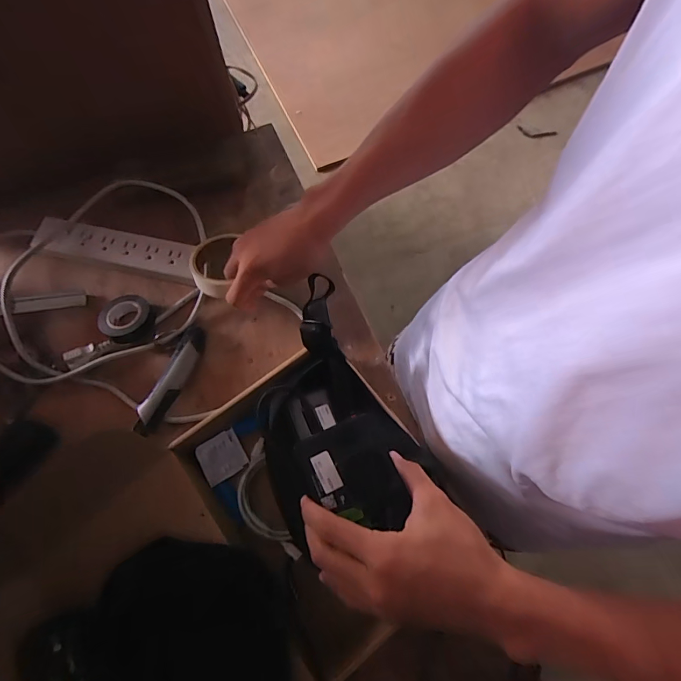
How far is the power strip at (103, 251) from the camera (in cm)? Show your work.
Edges: (36, 230), (188, 264)
Physical size across the view: about 21.0 cm
Apparent size = sqrt((188 - 36)^2 + (264 - 230)^2) = 156 px
Focal length: about 420 px
Depth = focal length * physical size / apparent size = 420 * 21.0 / 156 = 56.5 cm
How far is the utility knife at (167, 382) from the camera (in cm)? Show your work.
Edges: (203, 328), (138, 433)
Physical size across the view: about 14.9 cm
Apparent size = sqrt((203 - 138)^2 + (433 - 328)^2) = 123 px
Depth = focal length * physical size / apparent size = 420 * 14.9 / 123 = 50.9 cm
